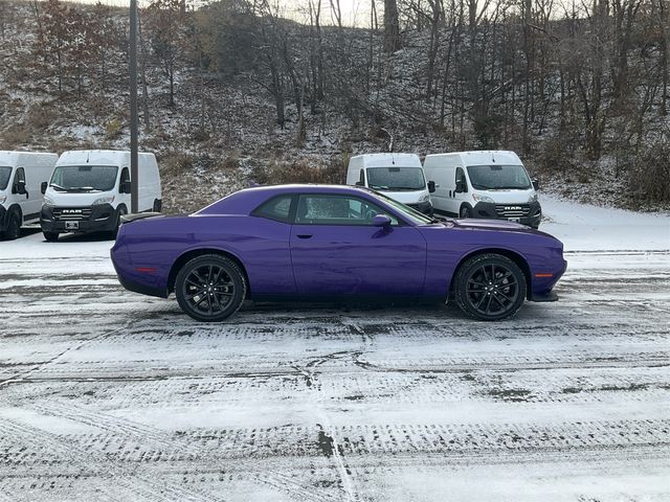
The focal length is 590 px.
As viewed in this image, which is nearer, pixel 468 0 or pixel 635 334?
pixel 635 334

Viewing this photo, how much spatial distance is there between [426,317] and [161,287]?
2.92m

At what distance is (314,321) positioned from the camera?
250 inches

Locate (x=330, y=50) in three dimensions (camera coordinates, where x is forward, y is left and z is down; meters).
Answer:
(36.78, 0.29, -12.54)

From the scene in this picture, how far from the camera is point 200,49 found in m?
35.6

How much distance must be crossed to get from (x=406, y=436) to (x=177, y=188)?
22.2 m

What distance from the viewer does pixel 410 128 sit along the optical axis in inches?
1307

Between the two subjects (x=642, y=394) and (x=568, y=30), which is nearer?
(x=642, y=394)

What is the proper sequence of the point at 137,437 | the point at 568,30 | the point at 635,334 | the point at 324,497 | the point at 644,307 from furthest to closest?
1. the point at 568,30
2. the point at 644,307
3. the point at 635,334
4. the point at 137,437
5. the point at 324,497

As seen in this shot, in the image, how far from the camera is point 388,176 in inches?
654

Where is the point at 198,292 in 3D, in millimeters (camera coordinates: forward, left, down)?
(6344, 1474, 446)

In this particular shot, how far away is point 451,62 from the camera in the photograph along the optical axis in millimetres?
37281

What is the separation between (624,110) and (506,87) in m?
9.72

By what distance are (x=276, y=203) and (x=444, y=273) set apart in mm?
1958

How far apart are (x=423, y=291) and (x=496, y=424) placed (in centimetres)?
248

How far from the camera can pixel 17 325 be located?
21.0 feet

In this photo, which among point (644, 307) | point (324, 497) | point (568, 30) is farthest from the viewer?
point (568, 30)

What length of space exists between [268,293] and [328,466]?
10.3 feet

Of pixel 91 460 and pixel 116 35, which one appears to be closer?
pixel 91 460

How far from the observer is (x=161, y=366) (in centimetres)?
500

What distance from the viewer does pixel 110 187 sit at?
15.1 meters

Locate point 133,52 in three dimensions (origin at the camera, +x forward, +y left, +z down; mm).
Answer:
(16141, 5533, -5447)

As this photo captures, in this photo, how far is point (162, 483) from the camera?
3158mm
